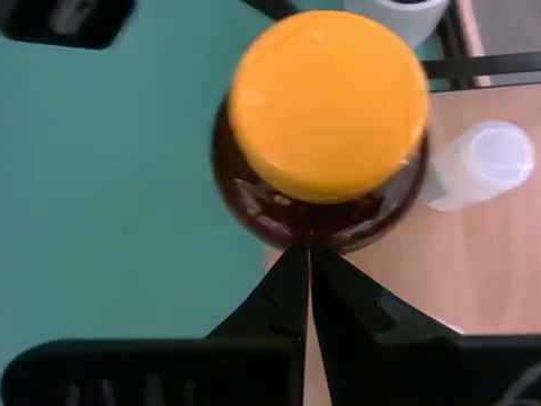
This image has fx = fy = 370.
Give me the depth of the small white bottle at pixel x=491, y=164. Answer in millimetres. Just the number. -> 156
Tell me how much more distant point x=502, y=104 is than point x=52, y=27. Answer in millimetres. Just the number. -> 76
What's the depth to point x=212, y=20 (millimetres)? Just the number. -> 419
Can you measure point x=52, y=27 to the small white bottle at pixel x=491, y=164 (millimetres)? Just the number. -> 189
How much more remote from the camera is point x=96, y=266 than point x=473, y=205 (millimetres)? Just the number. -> 161
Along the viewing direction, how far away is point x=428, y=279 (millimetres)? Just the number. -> 201
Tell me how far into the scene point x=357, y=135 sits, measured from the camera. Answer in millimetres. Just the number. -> 74
